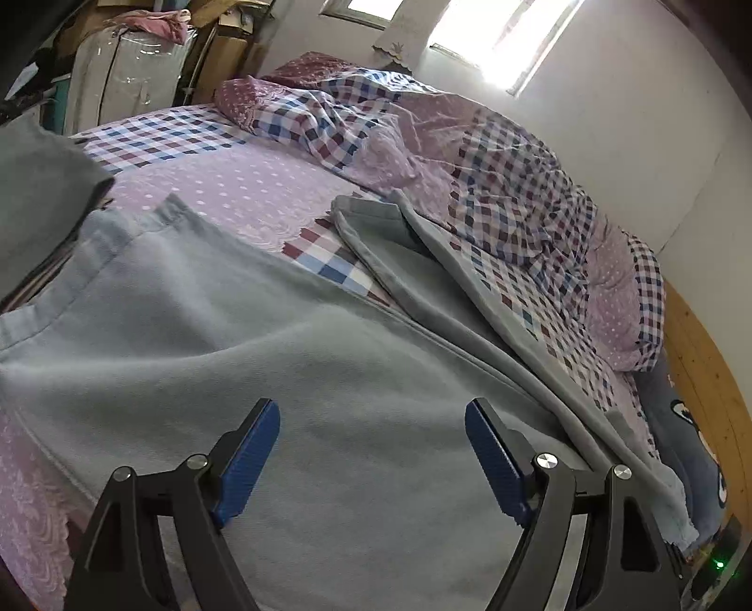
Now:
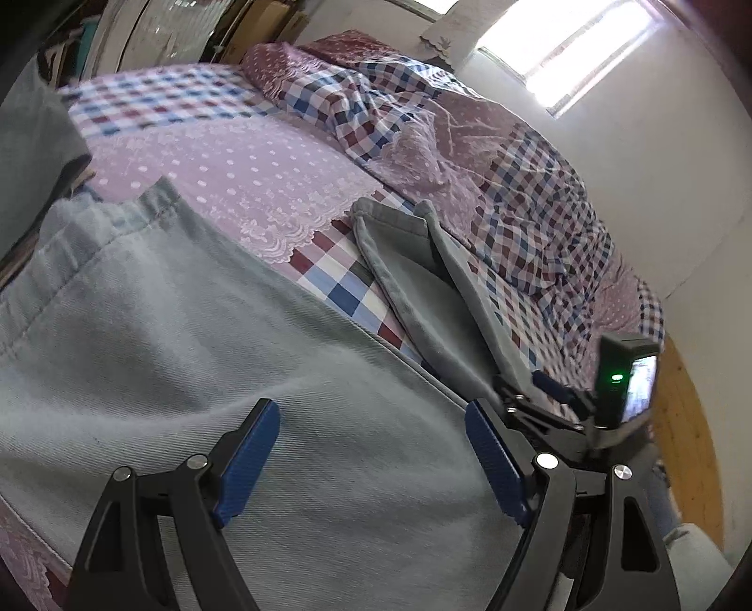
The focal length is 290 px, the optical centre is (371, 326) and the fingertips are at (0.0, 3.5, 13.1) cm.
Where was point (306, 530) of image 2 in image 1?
[311, 449]
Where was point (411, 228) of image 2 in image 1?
[386, 214]
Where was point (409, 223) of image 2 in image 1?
[383, 210]
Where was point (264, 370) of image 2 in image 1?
[268, 322]
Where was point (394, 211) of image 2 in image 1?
[369, 202]
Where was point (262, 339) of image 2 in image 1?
[264, 300]
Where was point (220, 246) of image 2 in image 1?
[223, 240]
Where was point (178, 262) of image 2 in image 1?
[191, 251]
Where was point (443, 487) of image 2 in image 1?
[441, 415]
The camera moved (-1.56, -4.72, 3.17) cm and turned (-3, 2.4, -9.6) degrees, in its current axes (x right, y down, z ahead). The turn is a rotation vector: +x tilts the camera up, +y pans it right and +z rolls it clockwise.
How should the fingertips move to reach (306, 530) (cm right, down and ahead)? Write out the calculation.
In image 1: (311, 449)
Lens distortion: too large to triangulate
Depth ≈ 11.1 cm
Right of the camera ≈ -3.1 cm
Down from the camera ≈ 9.8 cm
Offset = (right, down, depth) - fingertips = (-3.1, 9.8, 11.1) - (0.0, 3.5, 13.1) = (-3.1, 6.3, -2.0) cm
Between the fingers? no
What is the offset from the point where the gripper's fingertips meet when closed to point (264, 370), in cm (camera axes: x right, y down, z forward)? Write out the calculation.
In image 1: (268, 322)
Lens distortion: small
Without the rotation = (268, 322) rotated by (3, -2.4, 9.6) degrees = (257, 288)
Shift in y = 288 - 370 = -82 px
Pixels from centre = 288 - 326 = -38 px
Depth = (focal length * move down - pixels from centre * move ahead) / shift = (290 * (-4.72) - (-38) * 3.17) / (-82) = (-1368.8 - (-120.46)) / (-82) = -1248.34 / (-82) = 15.2 cm
Right of the camera ≈ -5.9 cm
Down from the camera ≈ 2.5 cm
Offset = (right, down, depth) - fingertips = (-5.9, 2.5, 15.2) - (0.0, 3.5, 13.1) = (-5.9, -1.0, 2.1) cm
Between the fingers? no
